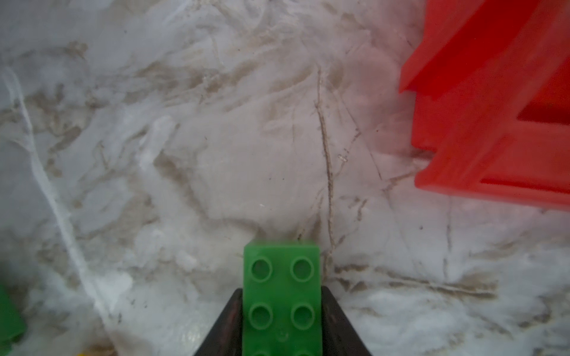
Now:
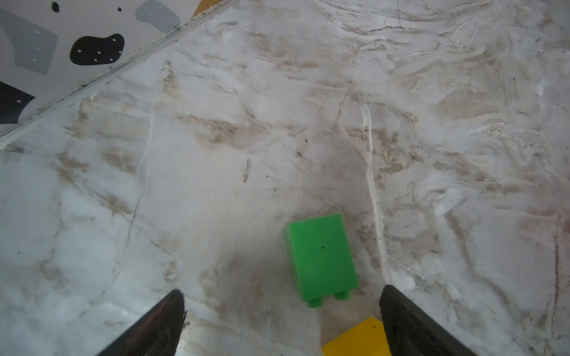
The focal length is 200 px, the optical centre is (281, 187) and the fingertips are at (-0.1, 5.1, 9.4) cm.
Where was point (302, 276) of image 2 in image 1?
out of view
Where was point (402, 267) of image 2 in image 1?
[110, 266]
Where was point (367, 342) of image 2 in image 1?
out of view
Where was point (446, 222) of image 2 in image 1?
[158, 171]
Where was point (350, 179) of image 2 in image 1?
[12, 187]
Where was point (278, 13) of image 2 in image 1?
out of view
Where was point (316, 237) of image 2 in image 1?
out of view
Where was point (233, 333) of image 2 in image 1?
out of view
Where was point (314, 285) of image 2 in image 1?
out of view
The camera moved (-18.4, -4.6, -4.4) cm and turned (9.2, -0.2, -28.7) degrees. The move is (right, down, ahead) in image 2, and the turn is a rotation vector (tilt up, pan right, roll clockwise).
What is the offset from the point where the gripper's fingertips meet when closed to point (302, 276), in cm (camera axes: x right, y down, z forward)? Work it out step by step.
Same point in image 1: out of view, so can't triangulate
Depth by eye ≈ 10.6 cm
Right of the camera ≈ 1.1 cm
Down from the camera ≈ 4.4 cm
Offset = (right, down, depth) - fingertips = (1.1, 4.4, 10.6) - (-0.1, 5.1, 9.4) = (1.2, -0.7, 1.2) cm
Would the fingertips close on that exact spot? maybe
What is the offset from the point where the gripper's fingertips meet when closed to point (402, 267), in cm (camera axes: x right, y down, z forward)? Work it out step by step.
Same point in image 1: (110, 266)
Lens distortion: small
With the camera's turn undone = (110, 266) rotated by (-9.2, 0.2, 28.7) degrees = (79, 205)
Parallax in x = 79 - 402 = -323 px
Pixels from centre = 79 - 281 = -202 px
Depth = (focal length · move right - pixels from centre · move ahead) / parallax = (200 · (-18.4) - (-202) · (-4.4)) / (-323) = (-3680 - 888.8) / (-323) = -4568.8 / (-323) = 14.1 cm
Right of the camera ≈ 8.6 cm
Down from the camera ≈ 5.2 cm
Offset = (right, down, depth) - fingertips = (8.6, 5.2, 14.1) - (-0.1, 5.1, 9.4) = (8.7, 0.1, 4.7) cm
Would the fingertips close on that exact spot? no
